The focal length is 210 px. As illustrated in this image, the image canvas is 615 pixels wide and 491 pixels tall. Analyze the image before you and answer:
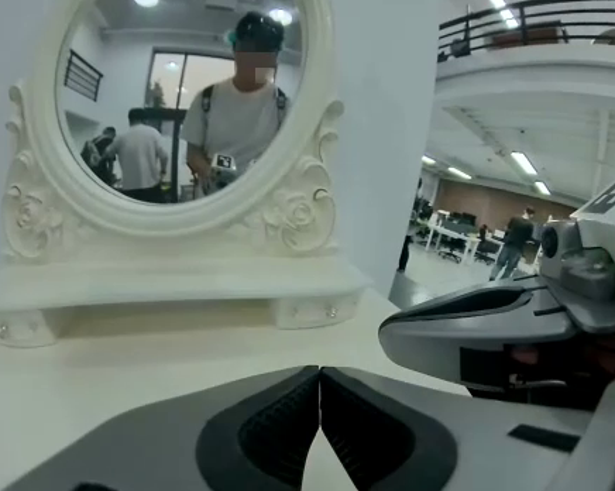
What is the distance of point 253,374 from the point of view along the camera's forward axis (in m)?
0.263

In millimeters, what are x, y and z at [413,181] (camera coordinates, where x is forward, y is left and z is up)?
(588, -315, 196)

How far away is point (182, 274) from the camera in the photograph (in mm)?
325

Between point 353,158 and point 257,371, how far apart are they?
1.500ft

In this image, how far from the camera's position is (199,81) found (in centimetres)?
31.7

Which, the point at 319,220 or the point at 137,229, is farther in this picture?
the point at 319,220

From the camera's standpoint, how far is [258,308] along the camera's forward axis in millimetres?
410

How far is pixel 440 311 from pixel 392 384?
68 millimetres

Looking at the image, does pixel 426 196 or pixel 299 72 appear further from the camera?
pixel 426 196

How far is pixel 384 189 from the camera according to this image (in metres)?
0.539

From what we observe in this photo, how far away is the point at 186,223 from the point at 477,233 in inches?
210.44

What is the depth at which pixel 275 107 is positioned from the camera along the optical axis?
1.213 feet

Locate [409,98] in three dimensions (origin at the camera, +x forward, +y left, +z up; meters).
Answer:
(0.475, -0.264, 0.396)

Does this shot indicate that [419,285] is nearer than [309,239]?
No

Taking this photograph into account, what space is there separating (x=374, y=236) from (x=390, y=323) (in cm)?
48.1

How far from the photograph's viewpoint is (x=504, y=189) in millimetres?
3581

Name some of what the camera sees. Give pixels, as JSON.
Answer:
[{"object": "oval mirror", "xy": [191, 74]}]

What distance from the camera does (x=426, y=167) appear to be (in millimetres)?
3934
